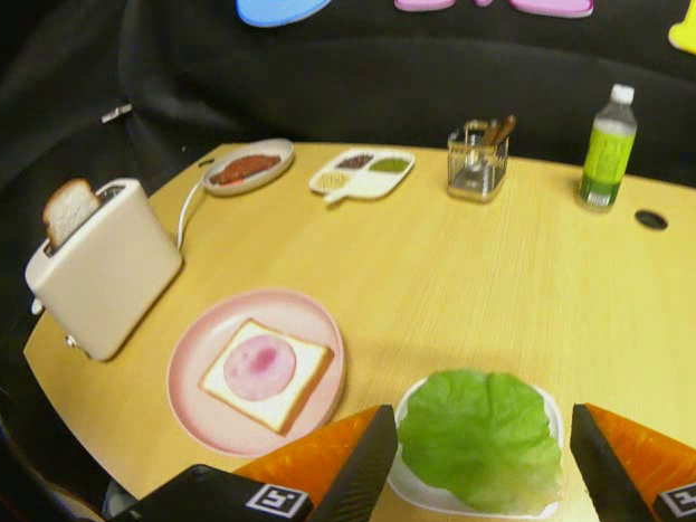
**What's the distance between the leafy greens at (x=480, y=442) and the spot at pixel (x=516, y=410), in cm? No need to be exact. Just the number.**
4

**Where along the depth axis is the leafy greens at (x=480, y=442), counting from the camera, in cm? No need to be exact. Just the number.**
24

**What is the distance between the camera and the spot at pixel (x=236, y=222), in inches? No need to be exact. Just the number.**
24

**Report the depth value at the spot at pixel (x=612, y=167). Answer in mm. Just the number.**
393

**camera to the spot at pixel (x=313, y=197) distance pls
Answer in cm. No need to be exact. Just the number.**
62

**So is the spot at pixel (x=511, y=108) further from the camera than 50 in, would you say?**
No.

